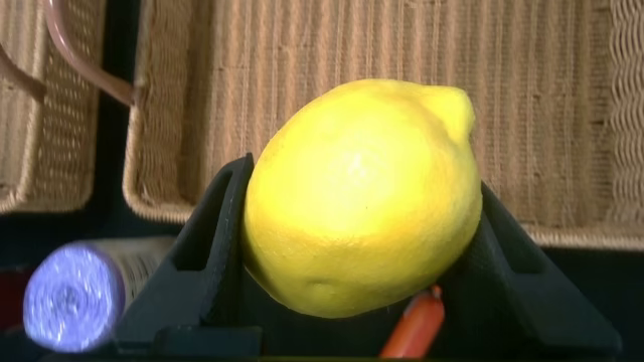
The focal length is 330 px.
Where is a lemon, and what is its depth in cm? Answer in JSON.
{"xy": [363, 207], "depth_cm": 7.2}
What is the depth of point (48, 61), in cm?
26.1
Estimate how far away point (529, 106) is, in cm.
28.5
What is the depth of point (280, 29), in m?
0.307
